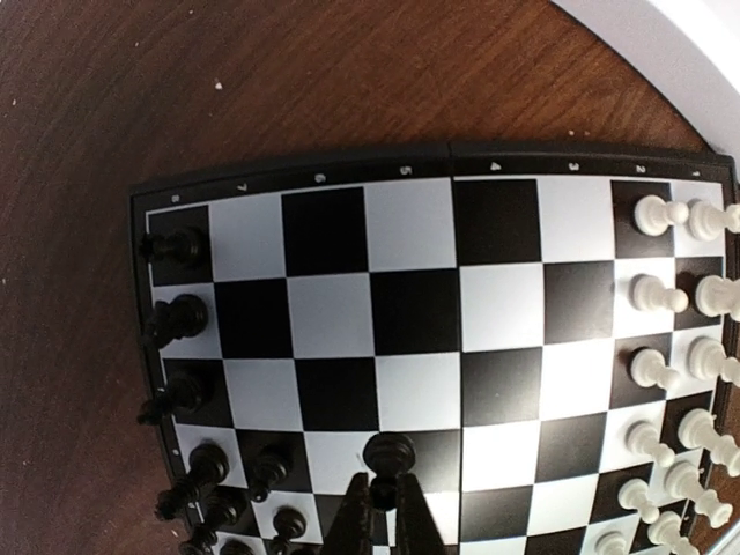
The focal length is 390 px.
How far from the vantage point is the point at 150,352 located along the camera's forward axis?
154 millimetres

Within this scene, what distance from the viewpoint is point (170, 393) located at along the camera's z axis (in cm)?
13.8

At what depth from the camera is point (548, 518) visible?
0.482 feet

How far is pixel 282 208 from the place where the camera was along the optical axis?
14.2 centimetres

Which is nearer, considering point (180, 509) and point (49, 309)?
point (180, 509)

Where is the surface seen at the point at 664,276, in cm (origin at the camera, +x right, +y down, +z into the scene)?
(11.8, -0.5, 13.2)

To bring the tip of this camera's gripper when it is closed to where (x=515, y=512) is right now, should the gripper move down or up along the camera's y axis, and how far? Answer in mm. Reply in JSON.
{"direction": "down", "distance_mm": 47}

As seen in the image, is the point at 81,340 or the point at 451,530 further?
the point at 81,340

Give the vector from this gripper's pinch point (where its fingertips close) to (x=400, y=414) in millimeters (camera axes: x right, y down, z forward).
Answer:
(7, -4, 53)

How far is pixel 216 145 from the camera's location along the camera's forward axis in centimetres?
15.7

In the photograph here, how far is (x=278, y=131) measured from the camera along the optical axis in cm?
15.5

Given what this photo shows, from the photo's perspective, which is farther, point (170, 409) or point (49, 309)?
point (49, 309)

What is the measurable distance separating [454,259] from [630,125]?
4.25 inches

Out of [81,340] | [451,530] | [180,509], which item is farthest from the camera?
[81,340]

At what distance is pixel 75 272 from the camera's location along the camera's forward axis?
17.1 cm

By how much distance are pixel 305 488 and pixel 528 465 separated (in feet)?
0.32

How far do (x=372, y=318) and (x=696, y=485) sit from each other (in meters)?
0.17

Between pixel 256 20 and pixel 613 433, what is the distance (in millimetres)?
249

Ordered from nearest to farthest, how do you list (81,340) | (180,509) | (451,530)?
1. (180,509)
2. (451,530)
3. (81,340)

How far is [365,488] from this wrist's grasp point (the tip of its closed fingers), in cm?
1.2

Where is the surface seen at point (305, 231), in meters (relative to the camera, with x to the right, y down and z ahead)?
(-0.028, -0.021, 0.142)

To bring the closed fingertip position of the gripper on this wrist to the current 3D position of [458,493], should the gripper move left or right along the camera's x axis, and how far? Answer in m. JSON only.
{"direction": "right", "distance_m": 0.032}

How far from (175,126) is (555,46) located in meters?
0.18

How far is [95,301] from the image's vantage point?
171 mm

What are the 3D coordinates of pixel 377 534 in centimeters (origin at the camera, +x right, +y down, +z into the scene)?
(-0.1, 11.2, 15.4)

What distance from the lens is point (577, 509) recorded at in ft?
0.48

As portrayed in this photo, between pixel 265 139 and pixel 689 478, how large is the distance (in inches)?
9.91
